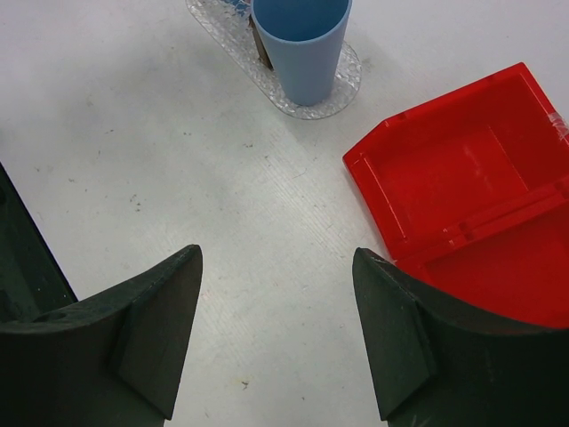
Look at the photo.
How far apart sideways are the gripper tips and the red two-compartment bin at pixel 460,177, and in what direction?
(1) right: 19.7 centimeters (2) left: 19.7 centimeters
1
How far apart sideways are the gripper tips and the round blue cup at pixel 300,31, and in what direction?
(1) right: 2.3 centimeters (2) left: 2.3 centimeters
1
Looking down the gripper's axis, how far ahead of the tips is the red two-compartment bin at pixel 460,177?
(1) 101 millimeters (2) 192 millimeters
2
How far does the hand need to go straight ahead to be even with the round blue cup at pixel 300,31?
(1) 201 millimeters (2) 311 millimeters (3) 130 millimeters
2
